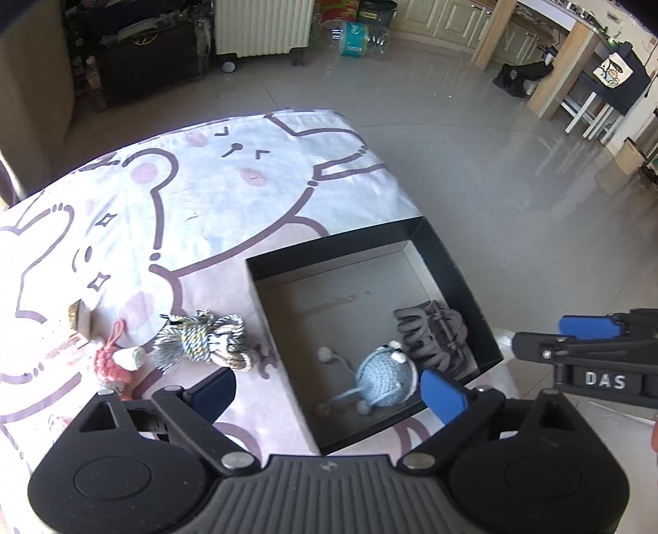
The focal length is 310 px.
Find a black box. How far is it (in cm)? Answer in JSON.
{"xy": [332, 291], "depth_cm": 33.4}
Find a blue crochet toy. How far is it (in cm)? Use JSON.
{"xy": [387, 377], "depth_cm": 25.4}
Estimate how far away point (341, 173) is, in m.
0.421
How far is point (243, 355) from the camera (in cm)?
27.1
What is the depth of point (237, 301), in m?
0.316
